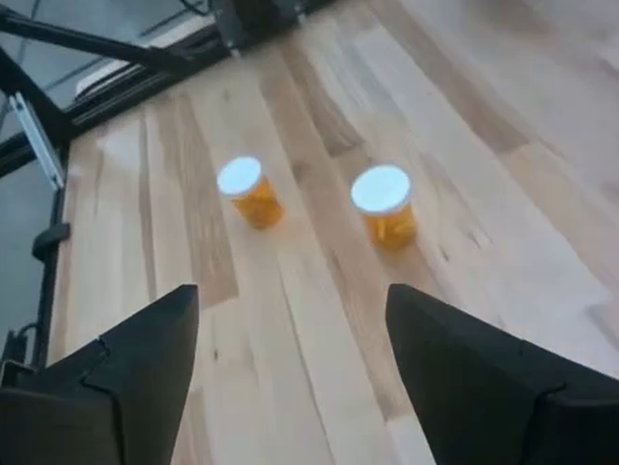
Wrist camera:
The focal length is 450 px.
would the white cap near (x=381, y=186) be more than 6 cm across
Return a boolean.
False
